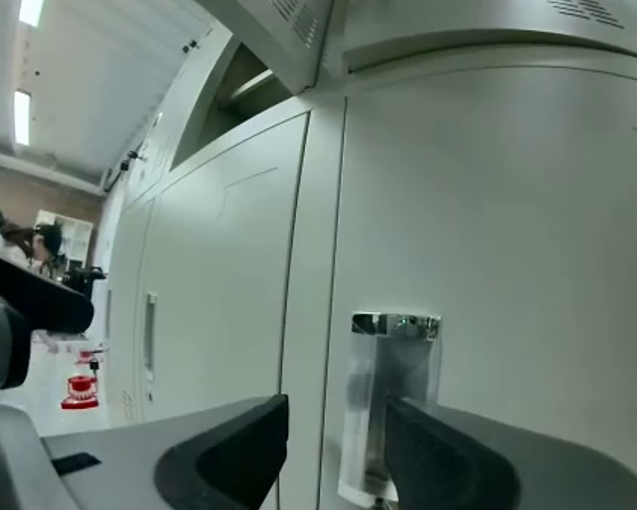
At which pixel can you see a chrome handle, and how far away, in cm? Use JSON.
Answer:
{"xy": [382, 397], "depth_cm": 9.1}

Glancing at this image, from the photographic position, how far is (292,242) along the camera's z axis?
14.2cm

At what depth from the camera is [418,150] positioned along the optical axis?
109mm

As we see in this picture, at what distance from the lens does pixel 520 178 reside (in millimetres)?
80

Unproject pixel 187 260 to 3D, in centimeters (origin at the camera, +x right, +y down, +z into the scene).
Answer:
(-12.7, 0.3, 20.9)

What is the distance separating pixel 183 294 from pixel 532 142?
0.912 feet

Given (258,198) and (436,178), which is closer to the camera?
(436,178)

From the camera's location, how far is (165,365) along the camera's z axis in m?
0.207

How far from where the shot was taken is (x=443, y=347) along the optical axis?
83 millimetres

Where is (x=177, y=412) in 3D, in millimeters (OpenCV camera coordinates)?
(-150, 157, 183)

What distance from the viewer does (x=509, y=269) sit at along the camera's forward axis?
0.076 metres

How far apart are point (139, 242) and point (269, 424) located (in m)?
0.362

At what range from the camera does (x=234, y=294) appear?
160 millimetres

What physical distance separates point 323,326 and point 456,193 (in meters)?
0.094

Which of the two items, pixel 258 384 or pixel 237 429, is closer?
pixel 237 429

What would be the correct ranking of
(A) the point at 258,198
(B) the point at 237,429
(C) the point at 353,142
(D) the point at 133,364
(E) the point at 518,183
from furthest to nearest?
1. (D) the point at 133,364
2. (A) the point at 258,198
3. (C) the point at 353,142
4. (E) the point at 518,183
5. (B) the point at 237,429

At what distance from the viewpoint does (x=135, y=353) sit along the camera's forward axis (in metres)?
0.267

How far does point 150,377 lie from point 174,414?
7.3 cm
